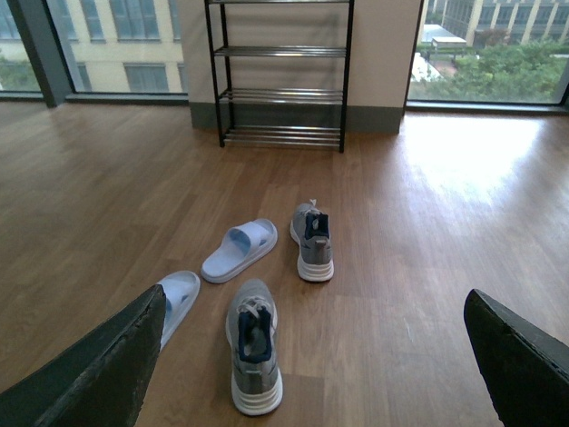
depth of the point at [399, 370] I'd say 25.3 in.
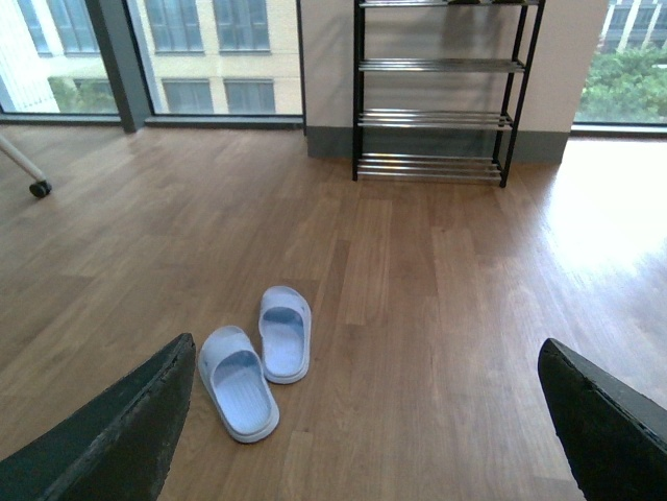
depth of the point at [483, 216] I'd say 48.0 in.
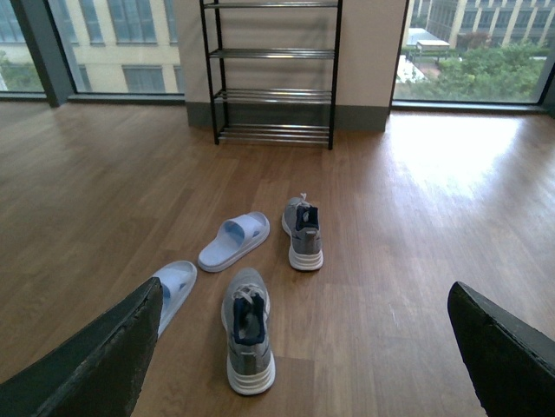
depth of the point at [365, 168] I'd say 52.9 in.
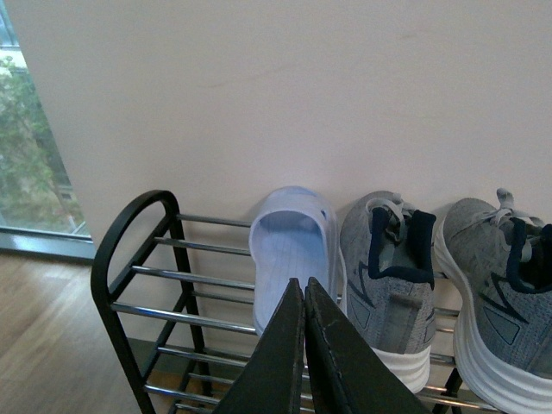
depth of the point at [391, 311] I'd say 9.6 in.
